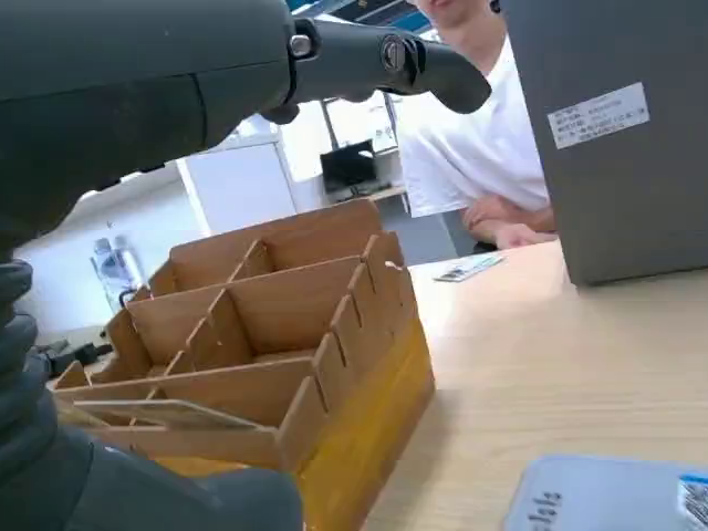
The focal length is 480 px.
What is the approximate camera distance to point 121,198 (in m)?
0.89

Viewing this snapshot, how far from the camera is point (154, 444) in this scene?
235 mm

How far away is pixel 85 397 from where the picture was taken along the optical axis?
0.927 ft

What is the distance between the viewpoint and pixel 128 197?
2.867 ft
